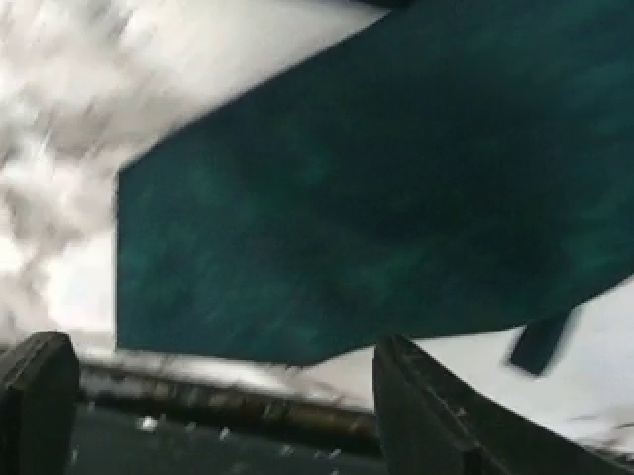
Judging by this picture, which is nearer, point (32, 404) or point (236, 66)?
point (32, 404)

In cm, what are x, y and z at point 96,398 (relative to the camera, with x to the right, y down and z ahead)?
(-7.5, 5.5, 25.6)

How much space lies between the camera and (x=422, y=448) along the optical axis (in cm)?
10.6

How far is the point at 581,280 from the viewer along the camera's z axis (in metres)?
0.166

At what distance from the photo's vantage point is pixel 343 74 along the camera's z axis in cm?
16.4

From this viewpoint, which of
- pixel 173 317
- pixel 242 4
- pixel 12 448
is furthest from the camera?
pixel 173 317

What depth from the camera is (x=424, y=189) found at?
172 millimetres

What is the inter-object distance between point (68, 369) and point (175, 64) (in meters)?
0.087

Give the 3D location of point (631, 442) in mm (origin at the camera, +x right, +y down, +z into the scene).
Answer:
(91, 60, 233)

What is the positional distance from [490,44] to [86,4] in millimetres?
99

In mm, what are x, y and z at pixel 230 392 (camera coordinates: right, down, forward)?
(-28, 49, 245)

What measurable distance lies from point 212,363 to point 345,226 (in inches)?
2.94

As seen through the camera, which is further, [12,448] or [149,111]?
[149,111]

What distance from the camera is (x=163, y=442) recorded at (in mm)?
262

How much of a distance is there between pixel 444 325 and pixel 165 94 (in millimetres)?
90

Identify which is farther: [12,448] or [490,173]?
[490,173]

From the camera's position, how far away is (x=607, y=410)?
22.8 centimetres

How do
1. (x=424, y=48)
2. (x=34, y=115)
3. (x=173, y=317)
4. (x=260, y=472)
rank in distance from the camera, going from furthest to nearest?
(x=260, y=472) > (x=173, y=317) > (x=34, y=115) > (x=424, y=48)

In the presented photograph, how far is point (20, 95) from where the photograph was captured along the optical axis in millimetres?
200

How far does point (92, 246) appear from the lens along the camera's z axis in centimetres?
22.3

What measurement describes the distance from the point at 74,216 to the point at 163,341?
0.046m

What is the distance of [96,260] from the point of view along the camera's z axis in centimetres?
22.5
